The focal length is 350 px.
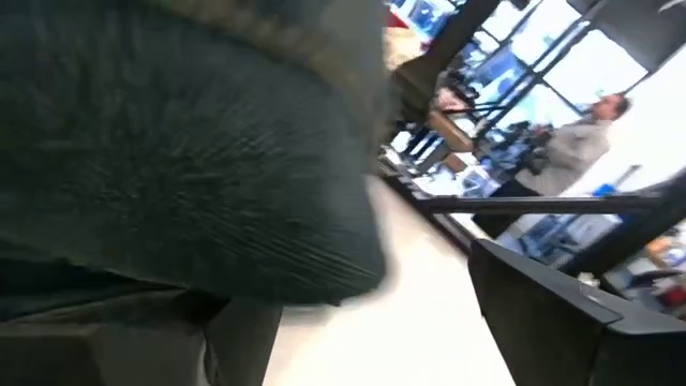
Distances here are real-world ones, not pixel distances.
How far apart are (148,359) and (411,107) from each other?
20.76 inches

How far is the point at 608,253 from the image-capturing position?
522 millimetres

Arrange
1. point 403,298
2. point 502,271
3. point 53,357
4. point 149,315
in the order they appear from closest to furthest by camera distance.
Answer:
point 53,357
point 149,315
point 502,271
point 403,298

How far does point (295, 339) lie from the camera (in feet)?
0.819

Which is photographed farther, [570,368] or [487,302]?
[487,302]

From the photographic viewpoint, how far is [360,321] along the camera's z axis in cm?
30.9

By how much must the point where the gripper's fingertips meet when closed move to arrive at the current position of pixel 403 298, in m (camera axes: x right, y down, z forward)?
(0.054, 0.094, 0.275)

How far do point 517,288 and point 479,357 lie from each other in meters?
0.367

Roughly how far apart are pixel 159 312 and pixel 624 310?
85mm

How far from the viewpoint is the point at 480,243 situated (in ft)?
0.330

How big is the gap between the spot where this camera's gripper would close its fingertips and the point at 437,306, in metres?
0.345

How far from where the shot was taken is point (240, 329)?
0.072 meters

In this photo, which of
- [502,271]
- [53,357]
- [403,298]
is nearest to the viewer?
[53,357]

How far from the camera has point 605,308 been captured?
0.206ft

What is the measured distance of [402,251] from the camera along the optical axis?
1.554 feet

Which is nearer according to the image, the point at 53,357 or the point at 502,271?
the point at 53,357

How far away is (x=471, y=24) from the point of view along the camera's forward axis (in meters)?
0.484

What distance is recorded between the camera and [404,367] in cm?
29.9

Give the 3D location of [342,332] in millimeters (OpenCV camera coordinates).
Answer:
(-3, 112, 284)

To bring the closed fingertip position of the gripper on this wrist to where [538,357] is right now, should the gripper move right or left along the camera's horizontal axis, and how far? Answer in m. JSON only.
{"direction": "right", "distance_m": 0.031}

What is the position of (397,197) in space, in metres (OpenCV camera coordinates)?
(0.091, 0.002, 0.621)

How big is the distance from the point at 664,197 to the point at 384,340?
44.3cm

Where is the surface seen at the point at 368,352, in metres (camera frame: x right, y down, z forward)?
(0.018, 0.128, 0.284)

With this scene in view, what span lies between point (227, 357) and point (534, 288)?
6.4 centimetres

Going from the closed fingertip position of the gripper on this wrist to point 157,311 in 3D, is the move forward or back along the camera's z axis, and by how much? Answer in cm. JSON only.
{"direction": "back", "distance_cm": 4.6}

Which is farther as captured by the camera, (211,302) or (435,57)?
(435,57)

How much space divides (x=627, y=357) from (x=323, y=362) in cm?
22.6
